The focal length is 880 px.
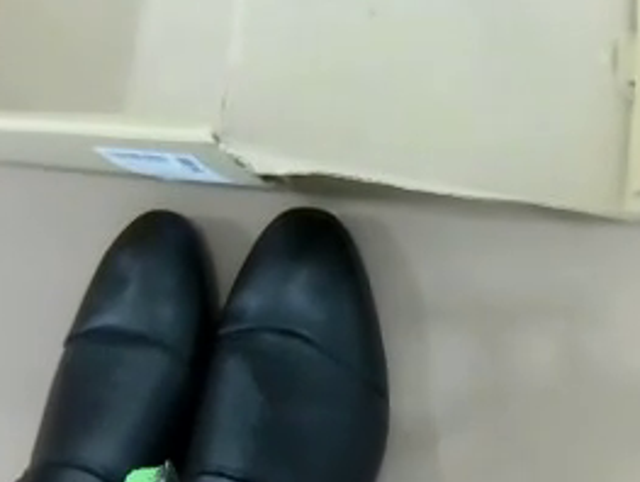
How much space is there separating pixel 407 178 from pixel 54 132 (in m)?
0.154

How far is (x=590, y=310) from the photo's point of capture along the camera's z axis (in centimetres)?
43.2

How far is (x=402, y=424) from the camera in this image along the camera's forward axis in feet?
1.465

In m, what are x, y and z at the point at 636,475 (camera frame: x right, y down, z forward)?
(0.161, 0.119, 0.418)

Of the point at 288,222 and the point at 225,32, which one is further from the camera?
the point at 225,32

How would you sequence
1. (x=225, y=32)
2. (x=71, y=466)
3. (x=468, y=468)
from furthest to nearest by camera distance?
(x=225, y=32), (x=468, y=468), (x=71, y=466)

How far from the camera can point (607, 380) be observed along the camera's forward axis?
42.7 cm

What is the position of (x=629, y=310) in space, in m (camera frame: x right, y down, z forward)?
(0.156, 0.035, 0.428)

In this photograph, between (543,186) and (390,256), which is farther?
(390,256)

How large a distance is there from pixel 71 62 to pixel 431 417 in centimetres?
29.0

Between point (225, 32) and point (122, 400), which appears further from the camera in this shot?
point (225, 32)

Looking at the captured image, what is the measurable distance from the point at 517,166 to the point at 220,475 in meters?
0.194

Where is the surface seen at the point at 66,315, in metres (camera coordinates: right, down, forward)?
(-0.145, 0.043, 0.493)

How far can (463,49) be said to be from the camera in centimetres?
39.1

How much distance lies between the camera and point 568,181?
416 millimetres

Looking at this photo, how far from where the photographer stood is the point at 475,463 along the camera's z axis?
437 mm

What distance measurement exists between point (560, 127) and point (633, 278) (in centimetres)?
8.6

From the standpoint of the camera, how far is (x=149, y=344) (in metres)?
0.430

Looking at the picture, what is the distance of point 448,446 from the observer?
1.446ft

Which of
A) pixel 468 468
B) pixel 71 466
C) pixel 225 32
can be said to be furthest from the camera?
pixel 225 32

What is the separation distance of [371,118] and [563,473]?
206 mm

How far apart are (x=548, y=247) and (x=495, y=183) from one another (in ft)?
0.227

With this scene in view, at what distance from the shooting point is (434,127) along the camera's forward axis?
14.89 inches
